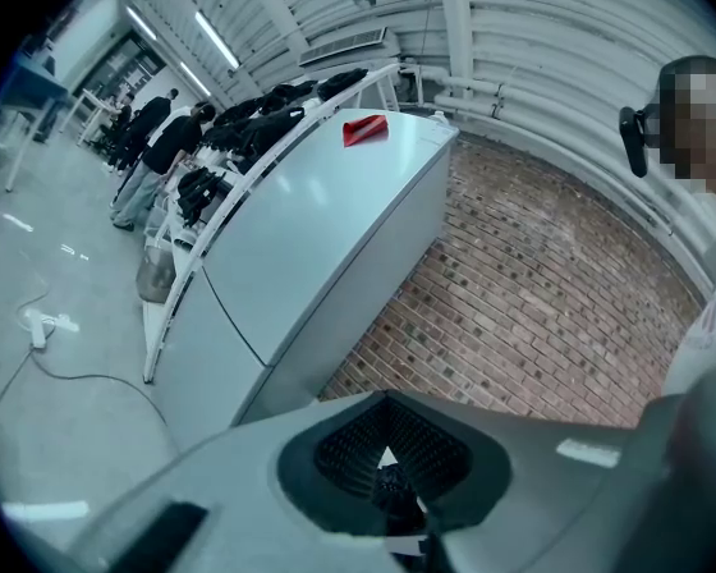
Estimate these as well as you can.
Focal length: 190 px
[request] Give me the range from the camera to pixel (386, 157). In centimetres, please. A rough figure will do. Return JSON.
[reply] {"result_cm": 49}
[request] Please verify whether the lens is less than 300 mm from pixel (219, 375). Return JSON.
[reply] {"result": false}
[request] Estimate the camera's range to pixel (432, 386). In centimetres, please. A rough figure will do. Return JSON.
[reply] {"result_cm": 79}
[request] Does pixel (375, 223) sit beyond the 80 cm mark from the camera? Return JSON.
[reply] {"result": false}
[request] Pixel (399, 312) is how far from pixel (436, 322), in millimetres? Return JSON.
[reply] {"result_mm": 196}
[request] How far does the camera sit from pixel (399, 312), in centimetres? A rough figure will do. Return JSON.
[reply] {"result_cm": 97}
